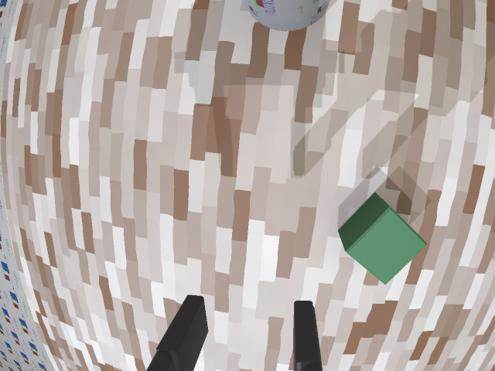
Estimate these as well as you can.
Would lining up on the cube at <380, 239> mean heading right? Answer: Yes
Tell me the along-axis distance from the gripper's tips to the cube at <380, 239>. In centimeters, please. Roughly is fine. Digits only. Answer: 7
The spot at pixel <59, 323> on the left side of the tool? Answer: Yes
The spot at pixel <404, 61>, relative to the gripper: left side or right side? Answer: right
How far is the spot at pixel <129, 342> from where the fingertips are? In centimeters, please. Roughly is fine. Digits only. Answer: 25
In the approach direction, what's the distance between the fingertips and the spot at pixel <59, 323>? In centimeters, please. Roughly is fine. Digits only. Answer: 12
